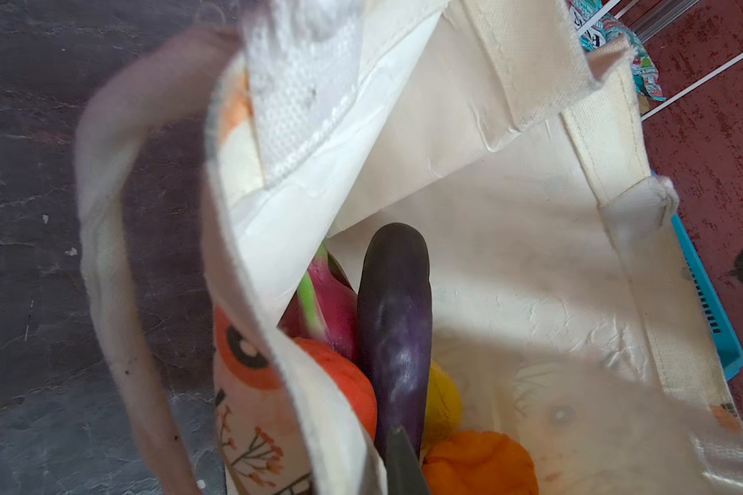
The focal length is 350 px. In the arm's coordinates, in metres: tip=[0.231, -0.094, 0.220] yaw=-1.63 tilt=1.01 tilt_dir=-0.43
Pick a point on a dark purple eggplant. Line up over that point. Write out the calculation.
Dark purple eggplant: pixel (394, 290)
Going straight down, the gripper lands at: (222, 435)
Error right in the image ≈ 0.066 m
Error up in the image ≈ 0.077 m
Image right, in the arm's axes = (cos(yaw), sin(yaw)) = (cos(-1.63), sin(-1.63)) = (-0.059, -0.998)
Image up, in the arm's axes = (-sin(yaw), cos(yaw)) = (0.998, -0.059)
Move = error right * image right + error up * image up = 0.066 * (-0.059, -0.998) + 0.077 * (0.998, -0.059) = (0.073, -0.070) m
Target = tip + move = (0.231, -0.094) + (0.073, -0.070) = (0.304, -0.164) m
Length of the move = sqrt(0.073^2 + (-0.070)^2) = 0.101 m
Lined up already (within 0.02 m)? 0.101 >= 0.02, so no
